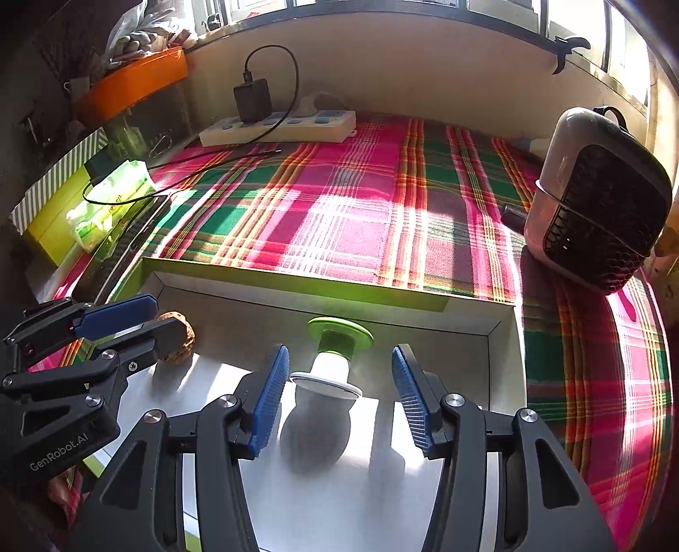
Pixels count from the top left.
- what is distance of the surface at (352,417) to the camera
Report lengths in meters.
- 0.119 meters
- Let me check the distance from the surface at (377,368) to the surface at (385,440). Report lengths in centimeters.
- 3.9 centimeters
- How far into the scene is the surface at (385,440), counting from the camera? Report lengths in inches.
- 4.4 inches
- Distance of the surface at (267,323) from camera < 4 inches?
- Nope
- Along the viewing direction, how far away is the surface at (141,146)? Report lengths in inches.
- 13.1 inches
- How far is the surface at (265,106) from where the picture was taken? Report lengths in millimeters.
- 326 millimeters
